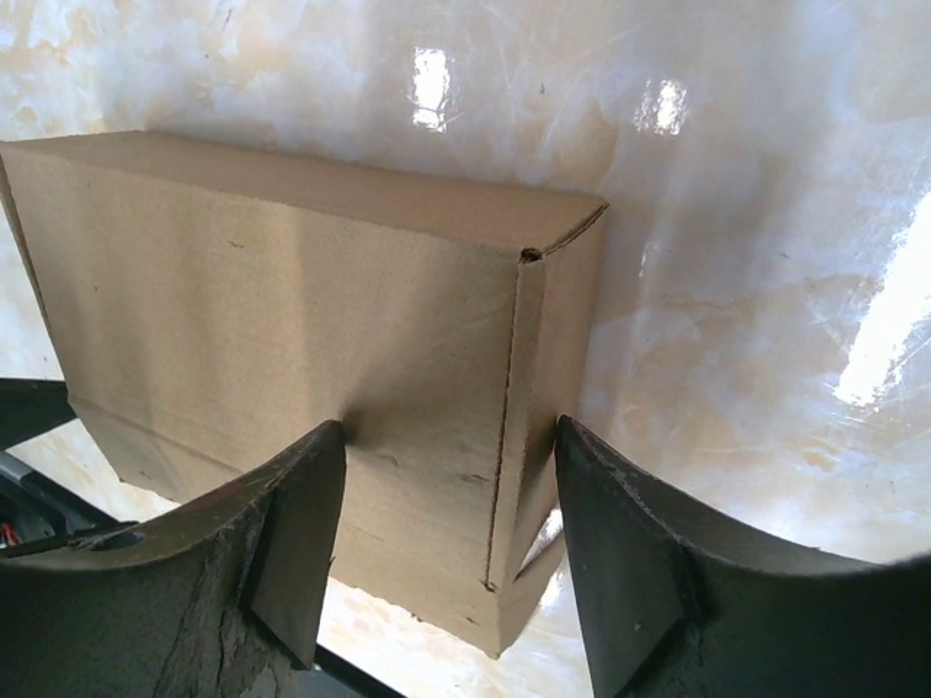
Moving straight along its axis, the tool tip reaches the level of the cardboard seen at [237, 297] after 0.026 meters.
The off-center distance of the cardboard from the gripper centerline is 0.055 meters to the left.
